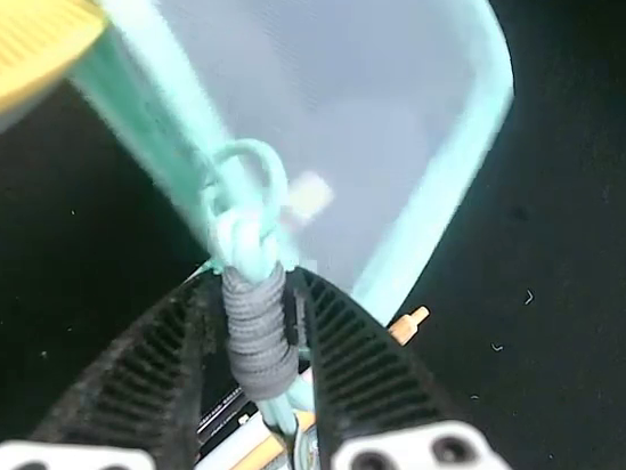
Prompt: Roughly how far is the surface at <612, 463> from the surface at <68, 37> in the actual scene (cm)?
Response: About 38.2 cm, straight-line.

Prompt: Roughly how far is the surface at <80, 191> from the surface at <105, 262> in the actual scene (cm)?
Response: About 3.4 cm, straight-line.

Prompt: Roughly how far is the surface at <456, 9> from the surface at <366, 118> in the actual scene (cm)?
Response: About 8.2 cm, straight-line.

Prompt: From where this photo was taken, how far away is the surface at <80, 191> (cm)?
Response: It's about 22.5 cm away.

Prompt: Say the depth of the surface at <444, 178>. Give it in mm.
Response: I'd estimate 280 mm.

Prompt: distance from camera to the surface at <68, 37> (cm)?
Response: The camera is 11.4 cm from the surface at <68, 37>.

